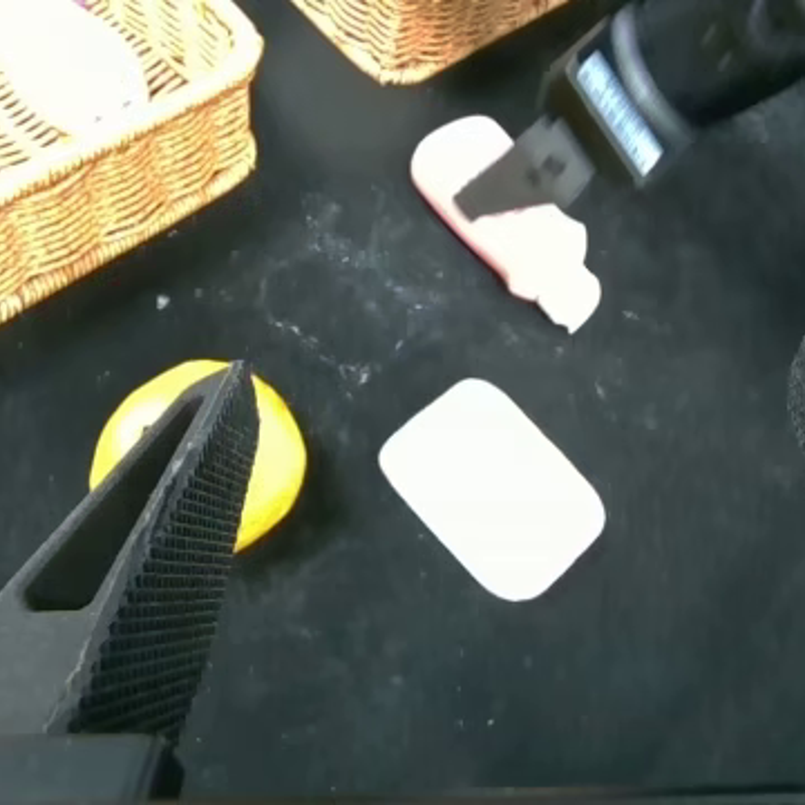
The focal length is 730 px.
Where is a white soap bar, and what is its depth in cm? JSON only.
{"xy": [495, 490], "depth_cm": 29.5}
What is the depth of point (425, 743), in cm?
26.3
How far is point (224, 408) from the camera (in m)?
0.106
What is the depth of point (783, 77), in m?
0.220
